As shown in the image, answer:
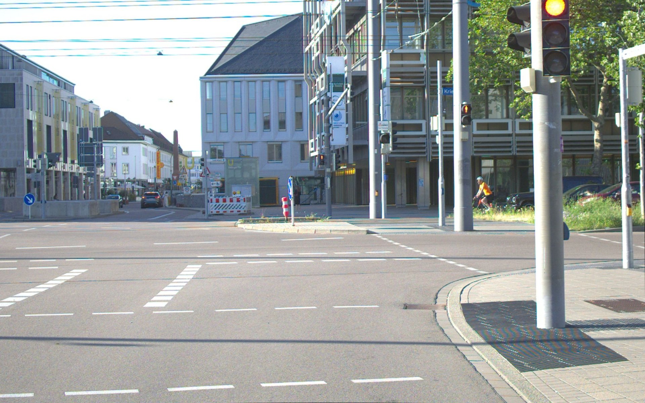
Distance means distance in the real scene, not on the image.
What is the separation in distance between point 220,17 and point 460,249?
16.3 m

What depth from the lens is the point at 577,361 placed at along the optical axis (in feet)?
30.9

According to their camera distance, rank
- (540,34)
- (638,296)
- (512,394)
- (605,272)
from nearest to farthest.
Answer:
(512,394) → (638,296) → (605,272) → (540,34)

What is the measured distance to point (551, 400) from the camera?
8002 mm

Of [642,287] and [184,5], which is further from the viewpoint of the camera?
[184,5]

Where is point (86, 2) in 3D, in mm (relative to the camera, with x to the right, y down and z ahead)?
(-6825, -5651, 33662)

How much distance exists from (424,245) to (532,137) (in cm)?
4271

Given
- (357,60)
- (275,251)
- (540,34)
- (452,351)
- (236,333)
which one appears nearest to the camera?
(452,351)

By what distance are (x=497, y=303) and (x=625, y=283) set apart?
9.60ft

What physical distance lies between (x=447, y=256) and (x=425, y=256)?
427mm

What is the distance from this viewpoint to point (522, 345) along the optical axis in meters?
10.7

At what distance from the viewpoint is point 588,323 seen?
11811mm

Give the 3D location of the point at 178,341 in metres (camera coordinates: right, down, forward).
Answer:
(-1.32, 1.34, 10.78)

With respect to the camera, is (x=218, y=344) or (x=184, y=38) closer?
(x=218, y=344)

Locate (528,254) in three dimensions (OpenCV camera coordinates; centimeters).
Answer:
(410, 112, 2268)

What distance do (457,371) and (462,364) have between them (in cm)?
35

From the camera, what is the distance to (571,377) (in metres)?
8.72

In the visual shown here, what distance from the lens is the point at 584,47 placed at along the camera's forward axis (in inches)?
2247

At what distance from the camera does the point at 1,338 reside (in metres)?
10.9

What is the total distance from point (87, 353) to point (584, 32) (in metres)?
49.5

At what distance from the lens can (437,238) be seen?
2647 cm

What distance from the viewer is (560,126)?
66690mm

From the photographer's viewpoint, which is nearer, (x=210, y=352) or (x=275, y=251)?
(x=210, y=352)
